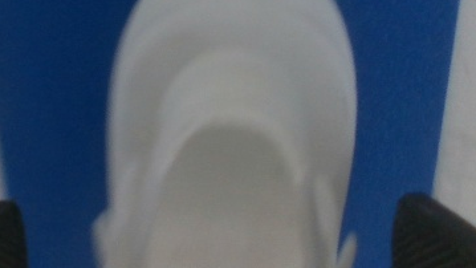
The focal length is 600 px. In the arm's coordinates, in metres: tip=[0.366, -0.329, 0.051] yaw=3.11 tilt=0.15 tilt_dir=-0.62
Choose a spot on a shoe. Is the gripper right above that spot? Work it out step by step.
Shoe: pixel (234, 92)
Spot straight below the gripper: (223, 174)
Gap right in the image: about 0.003 m
Gap up in the image: about 0.021 m
Image right, in the arm's axes = (cos(yaw), sin(yaw)) = (cos(3.11), sin(3.11)) = (-1.000, 0.032)
Image up, in the arm's axes = (-sin(yaw), cos(yaw)) = (-0.032, -1.000)
Move = gap right * image right + gap up * image up = 0.003 * (-1.000, 0.032) + 0.021 * (-0.032, -1.000) = (-0.004, -0.021) m
New position = tip + move = (0.366, -0.329) + (-0.004, -0.021) = (0.362, -0.350) m
Length of the move = sqrt((-0.004)^2 + (-0.021)^2) = 0.021 m
Lined up (within 0.02 m)? 0.021 >= 0.02, so no
